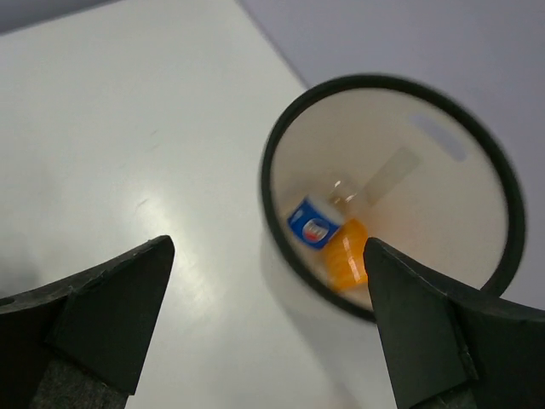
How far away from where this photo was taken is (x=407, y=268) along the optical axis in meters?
0.103

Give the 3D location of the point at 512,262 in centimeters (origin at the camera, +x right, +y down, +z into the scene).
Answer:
(15.8, 4.1, 22.6)

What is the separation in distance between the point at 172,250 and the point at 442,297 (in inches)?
4.44

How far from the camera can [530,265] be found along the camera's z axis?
0.369 m

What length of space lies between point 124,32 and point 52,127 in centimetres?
20.4

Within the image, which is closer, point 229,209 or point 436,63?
point 436,63

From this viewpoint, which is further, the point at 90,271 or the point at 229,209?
the point at 229,209

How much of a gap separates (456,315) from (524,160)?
33.0cm

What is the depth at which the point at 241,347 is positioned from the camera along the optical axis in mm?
405

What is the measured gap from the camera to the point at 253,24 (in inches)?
23.41

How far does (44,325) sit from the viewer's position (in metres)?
0.071

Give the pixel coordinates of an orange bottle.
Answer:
[347, 260]

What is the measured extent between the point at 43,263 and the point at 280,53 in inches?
18.77

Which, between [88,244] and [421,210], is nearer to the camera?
[421,210]

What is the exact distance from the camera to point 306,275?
0.196m

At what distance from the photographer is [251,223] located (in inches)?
18.21

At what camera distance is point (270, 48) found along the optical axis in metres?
0.579

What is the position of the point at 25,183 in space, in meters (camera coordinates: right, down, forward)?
(-0.344, -0.025, 0.445)
